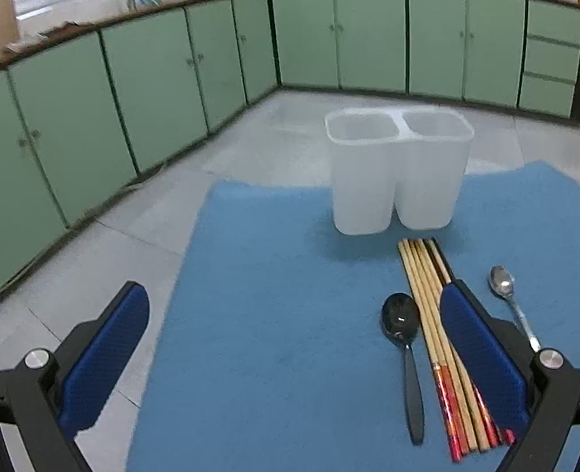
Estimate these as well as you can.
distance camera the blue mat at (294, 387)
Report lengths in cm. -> 26.9 centimetres
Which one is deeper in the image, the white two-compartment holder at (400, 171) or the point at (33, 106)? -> The point at (33, 106)
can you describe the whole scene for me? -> a blue mat is laid out on a light tiled floor, with a white two-compartment holder, a black spoon, a silver spoon and a row of chopsticks on it. pale green cabinets line the back and left side. two dark blue gripper fingers poke in from the left and right edges.
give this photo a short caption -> spoons and chopsticks on a blue mat in front of a white holder.
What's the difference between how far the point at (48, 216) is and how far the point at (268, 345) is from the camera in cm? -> 83.3 centimetres
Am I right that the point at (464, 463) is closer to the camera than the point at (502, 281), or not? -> Yes
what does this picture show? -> it shows a robot gripper's view of spoons, chopsticks and a white double holder on a blue mat, with green cabinets behind.
